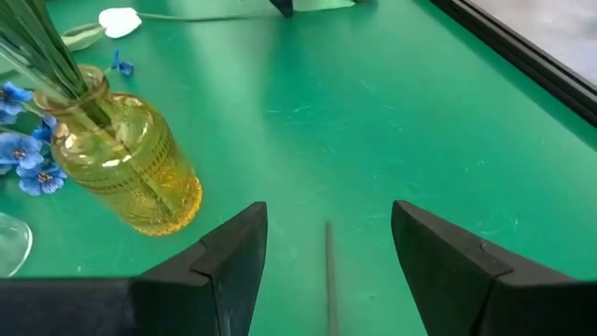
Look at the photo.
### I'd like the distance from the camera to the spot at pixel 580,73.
roughly 0.295 meters

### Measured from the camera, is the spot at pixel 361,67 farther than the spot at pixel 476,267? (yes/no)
yes

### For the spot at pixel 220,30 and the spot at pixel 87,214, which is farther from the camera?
the spot at pixel 220,30

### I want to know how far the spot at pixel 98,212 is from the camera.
roughly 0.250 meters

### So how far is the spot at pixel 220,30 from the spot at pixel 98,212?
roughly 0.263 meters

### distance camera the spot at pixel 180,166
roughly 0.210 meters

